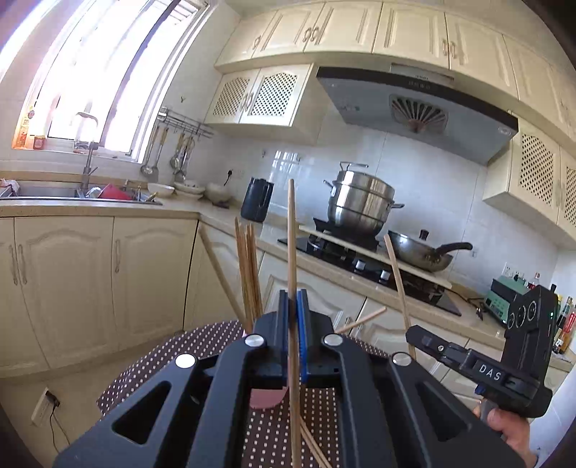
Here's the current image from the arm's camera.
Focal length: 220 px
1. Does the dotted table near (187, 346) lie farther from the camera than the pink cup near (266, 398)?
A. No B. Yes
B
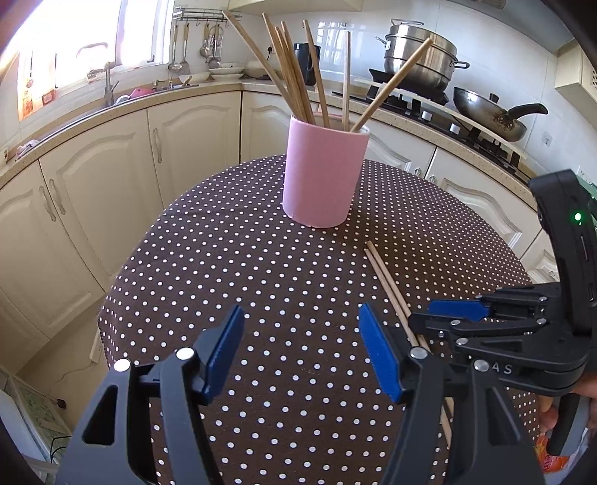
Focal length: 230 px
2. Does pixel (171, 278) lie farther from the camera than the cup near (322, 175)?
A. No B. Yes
A
